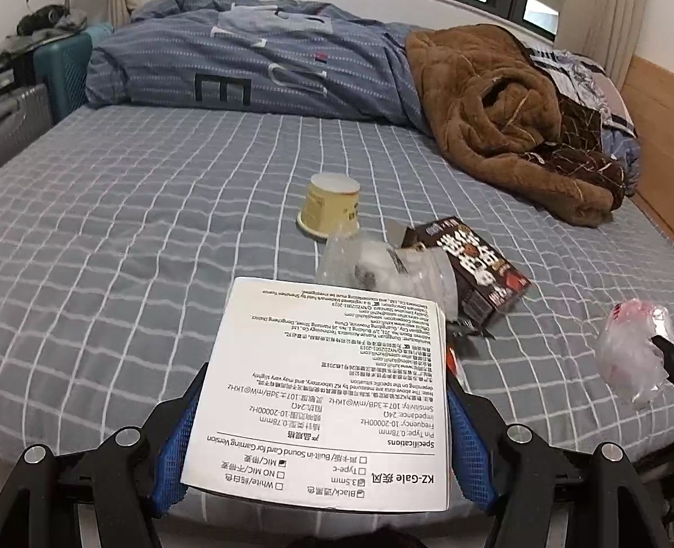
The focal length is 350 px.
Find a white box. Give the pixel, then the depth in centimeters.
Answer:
(325, 398), 9.0 centimeters

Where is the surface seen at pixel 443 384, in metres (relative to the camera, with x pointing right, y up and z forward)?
(0.032, -0.033, 0.097)

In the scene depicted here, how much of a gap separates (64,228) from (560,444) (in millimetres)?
694

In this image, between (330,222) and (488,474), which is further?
(330,222)

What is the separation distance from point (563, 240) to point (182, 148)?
2.629 feet

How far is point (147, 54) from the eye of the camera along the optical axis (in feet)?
2.30

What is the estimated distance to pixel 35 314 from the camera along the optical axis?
0.27m

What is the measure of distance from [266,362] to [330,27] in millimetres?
1008

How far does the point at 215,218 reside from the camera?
45.8 cm

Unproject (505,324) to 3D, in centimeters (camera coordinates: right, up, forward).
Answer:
(21.5, -6.3, 40.3)

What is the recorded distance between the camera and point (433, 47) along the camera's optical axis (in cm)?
84.1

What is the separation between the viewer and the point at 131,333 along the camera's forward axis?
297mm

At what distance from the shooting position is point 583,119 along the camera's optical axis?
0.87 meters

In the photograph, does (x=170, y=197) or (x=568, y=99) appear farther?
(x=568, y=99)

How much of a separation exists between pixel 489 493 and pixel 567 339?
0.45 metres

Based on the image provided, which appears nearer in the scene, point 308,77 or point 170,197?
point 170,197

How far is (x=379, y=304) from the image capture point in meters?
0.11

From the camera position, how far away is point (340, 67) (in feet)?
2.59
